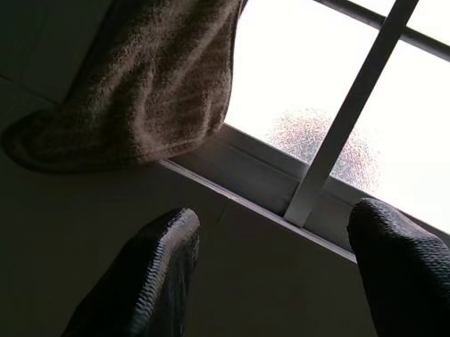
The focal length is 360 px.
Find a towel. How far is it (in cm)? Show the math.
Position in the image: (134, 80)
Edges: (94, 40), (212, 134)
Size in the image = √((212 - 94)² + (134 - 40)²) = 151 px
Real size ≈ 12.1 cm
Distance = focal length × real size / size in the image = 360 × 12.1 / 151 = 28.8 cm
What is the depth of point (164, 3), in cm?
26.6
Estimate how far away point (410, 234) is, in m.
0.08
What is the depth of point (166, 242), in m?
0.08
